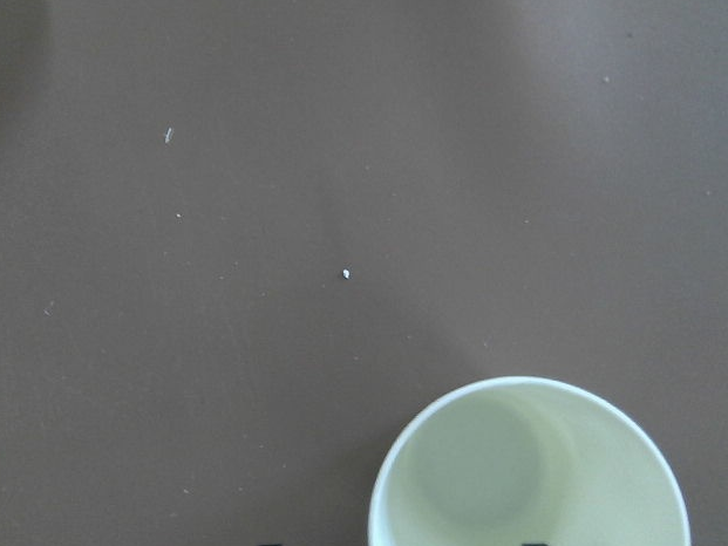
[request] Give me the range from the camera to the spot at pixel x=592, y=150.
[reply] Looks like 0.229 meters.
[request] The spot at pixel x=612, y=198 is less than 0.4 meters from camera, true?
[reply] Yes.
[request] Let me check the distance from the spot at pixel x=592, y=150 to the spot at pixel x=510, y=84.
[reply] Straight line: 0.044 meters.
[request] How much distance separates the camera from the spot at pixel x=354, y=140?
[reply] 0.234 meters or so.
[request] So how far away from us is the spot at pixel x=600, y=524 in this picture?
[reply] I'd estimate 0.164 meters.
